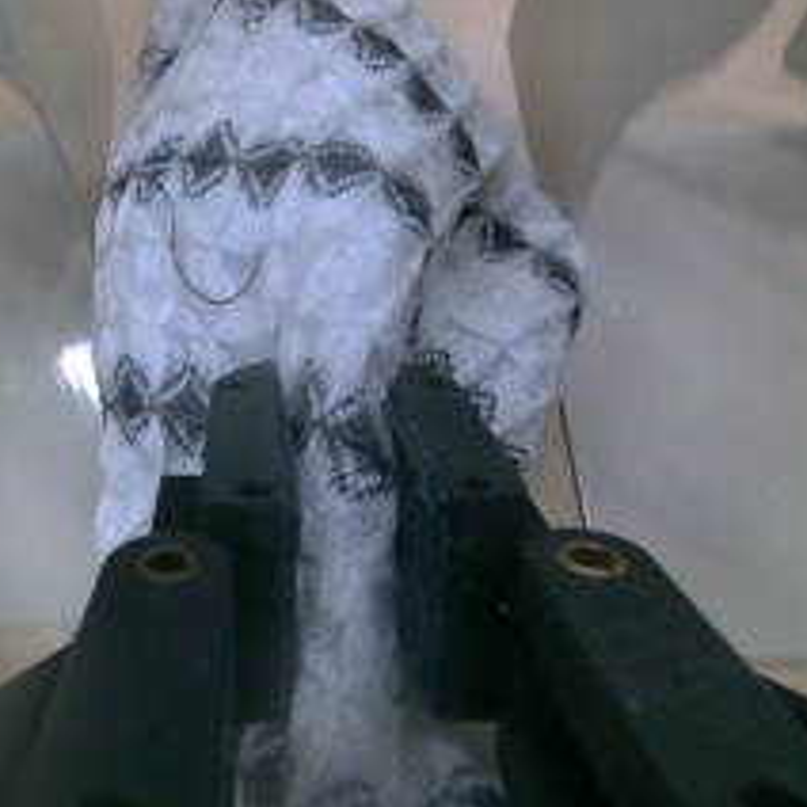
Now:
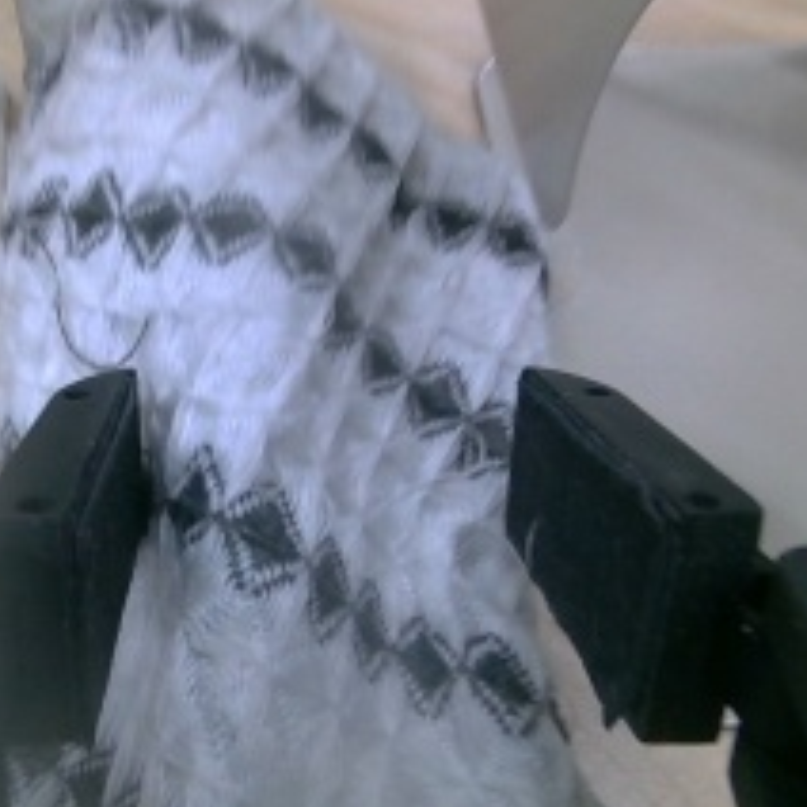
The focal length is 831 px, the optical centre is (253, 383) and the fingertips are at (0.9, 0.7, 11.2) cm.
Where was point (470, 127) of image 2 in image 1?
[527, 170]
